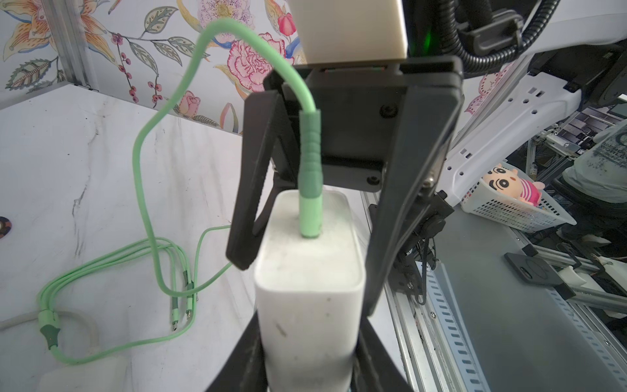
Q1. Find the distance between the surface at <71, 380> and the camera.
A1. That's 7.8in.

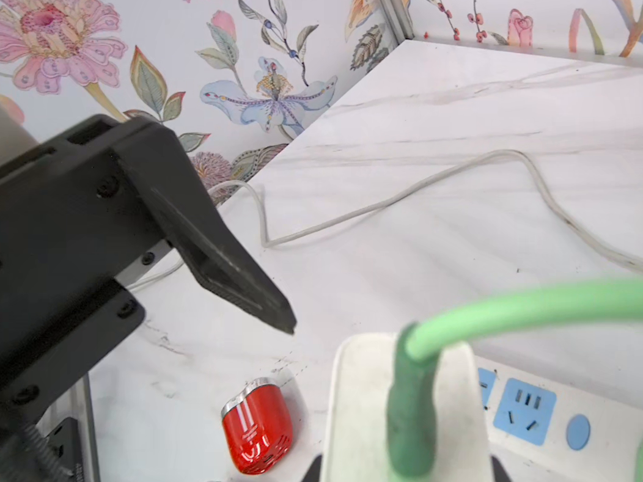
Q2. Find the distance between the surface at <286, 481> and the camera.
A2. That's 13.8in.

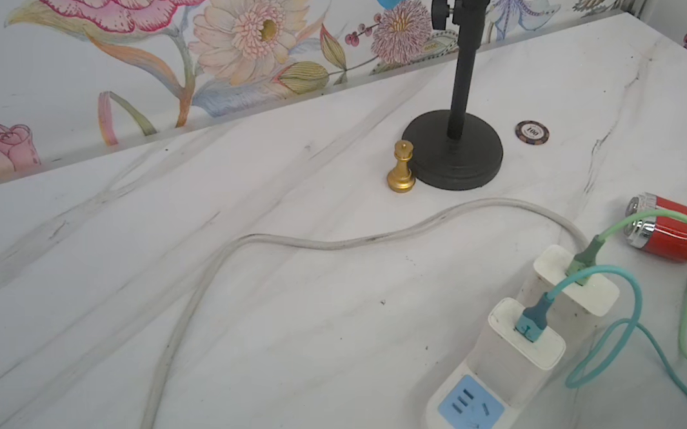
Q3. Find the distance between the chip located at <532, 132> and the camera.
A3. That's 19.5in.

